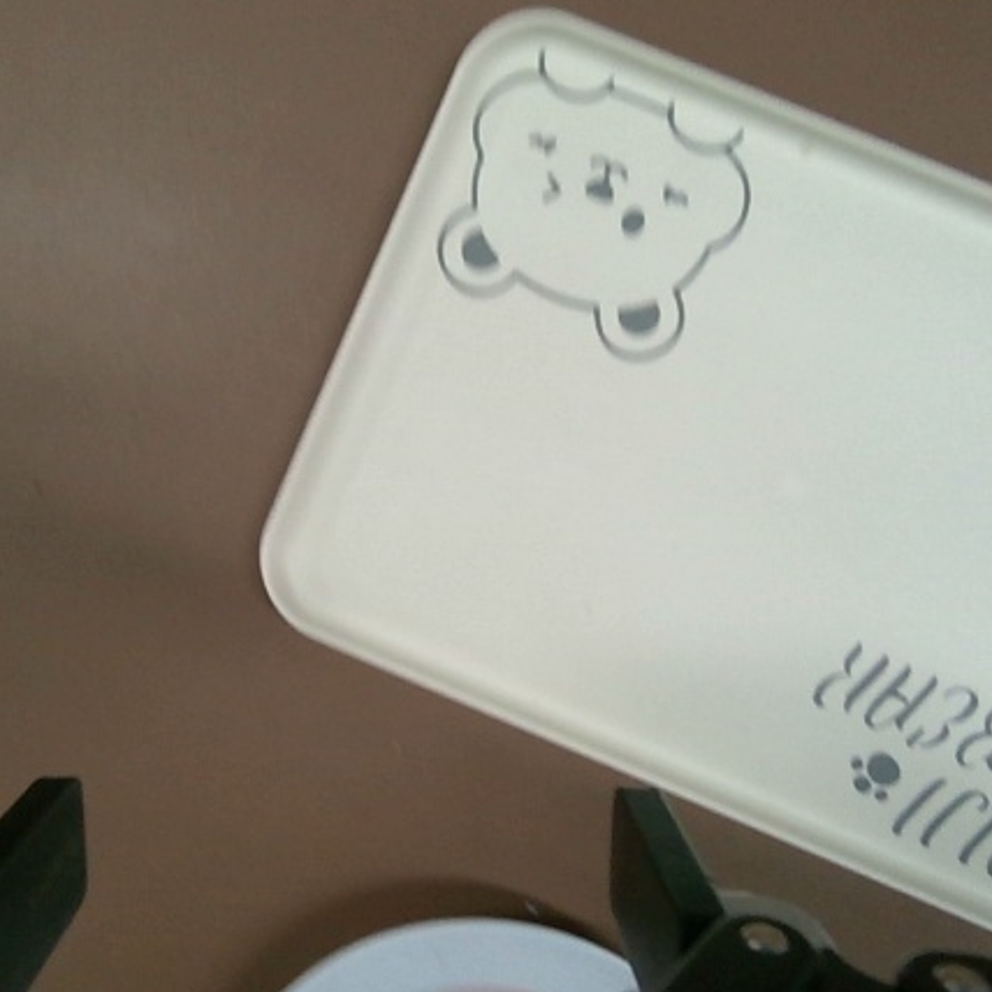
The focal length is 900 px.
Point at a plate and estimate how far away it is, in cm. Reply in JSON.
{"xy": [448, 981], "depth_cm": 36.4}
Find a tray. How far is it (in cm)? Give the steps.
Pixel: (715, 462)
Edge pixels: (672, 791), (933, 164)
Span in pixels = √((933 - 672)² + (791 - 164)²) = 679 px
True span ≈ 27.2 cm
Depth = focal length × true span / span in pixels = 900 × 27.2 / 679 = 36.1 cm
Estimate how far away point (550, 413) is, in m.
0.366
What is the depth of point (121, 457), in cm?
38.5
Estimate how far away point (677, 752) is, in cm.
36.8
